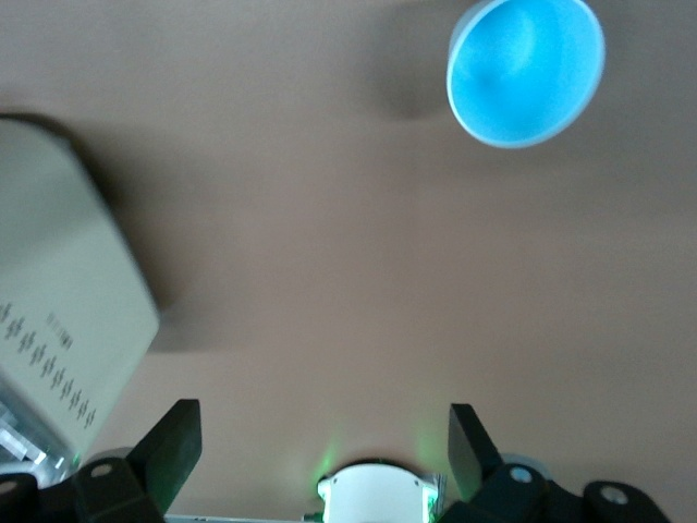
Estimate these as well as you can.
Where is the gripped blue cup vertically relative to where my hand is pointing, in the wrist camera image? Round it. A correction of 0.19 m up.
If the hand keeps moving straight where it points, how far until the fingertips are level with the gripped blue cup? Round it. About 0.13 m, forward only.
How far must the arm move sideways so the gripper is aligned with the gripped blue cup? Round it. It's 0.13 m to the right.
